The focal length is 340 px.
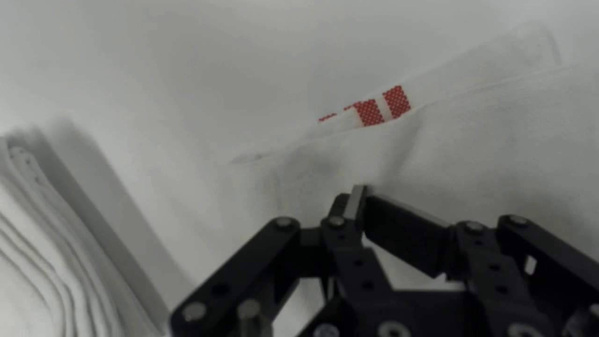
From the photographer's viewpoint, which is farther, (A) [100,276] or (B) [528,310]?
(A) [100,276]

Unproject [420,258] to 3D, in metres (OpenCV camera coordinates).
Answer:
(0.036, 0.027, 0.104)

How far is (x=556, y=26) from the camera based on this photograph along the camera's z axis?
155 mm

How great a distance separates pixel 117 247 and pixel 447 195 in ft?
0.645

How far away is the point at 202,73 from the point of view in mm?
188

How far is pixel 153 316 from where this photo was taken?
0.739 feet

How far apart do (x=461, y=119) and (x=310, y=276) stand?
10.0 centimetres

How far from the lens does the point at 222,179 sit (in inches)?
7.84

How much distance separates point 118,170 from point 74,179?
3.0cm

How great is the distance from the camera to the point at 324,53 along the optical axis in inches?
7.07

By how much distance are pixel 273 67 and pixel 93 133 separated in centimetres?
11.4

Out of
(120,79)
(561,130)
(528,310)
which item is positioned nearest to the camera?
(528,310)

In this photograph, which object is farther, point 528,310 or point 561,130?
point 561,130

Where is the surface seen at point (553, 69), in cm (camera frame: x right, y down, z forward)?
(11.0, -4.4, 15.0)

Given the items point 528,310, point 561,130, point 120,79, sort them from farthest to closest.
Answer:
point 120,79, point 561,130, point 528,310

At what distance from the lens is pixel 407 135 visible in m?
0.165

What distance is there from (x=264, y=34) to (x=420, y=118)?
9.1 centimetres

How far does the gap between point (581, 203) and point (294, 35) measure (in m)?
0.157

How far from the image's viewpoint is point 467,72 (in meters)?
0.163

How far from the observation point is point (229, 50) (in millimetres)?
184

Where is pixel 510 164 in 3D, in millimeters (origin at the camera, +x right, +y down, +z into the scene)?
(96, -2, 157)

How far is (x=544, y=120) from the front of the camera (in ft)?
0.497

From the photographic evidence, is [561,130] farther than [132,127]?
No
